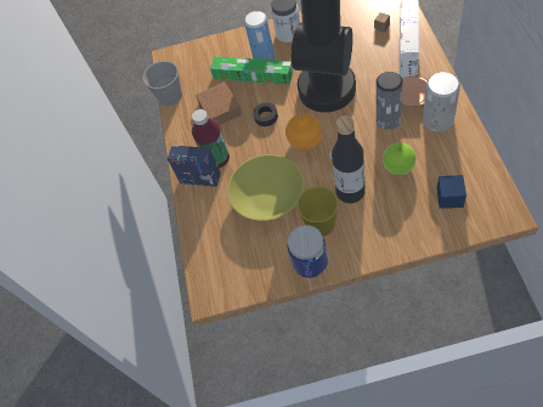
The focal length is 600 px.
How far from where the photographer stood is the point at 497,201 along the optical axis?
3.814ft

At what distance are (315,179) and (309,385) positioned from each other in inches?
20.76

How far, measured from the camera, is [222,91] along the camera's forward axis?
1369 mm

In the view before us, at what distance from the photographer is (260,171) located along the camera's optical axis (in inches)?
49.72

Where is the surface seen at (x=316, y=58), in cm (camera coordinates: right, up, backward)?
(9.3, 29.7, -121.2)

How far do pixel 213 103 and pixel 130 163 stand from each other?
46.0cm

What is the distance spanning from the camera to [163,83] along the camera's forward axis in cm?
142.7

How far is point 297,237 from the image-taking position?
1081 mm

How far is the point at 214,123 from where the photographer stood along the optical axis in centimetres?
121.5

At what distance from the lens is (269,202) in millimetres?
1235

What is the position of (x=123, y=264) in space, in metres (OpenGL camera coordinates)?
(-0.340, -0.139, -1.384)

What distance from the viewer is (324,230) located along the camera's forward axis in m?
1.151

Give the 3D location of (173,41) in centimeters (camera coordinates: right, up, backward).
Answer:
(-41.5, 68.3, -249.9)

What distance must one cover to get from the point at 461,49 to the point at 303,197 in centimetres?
89.6

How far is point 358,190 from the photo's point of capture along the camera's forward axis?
1.174 metres
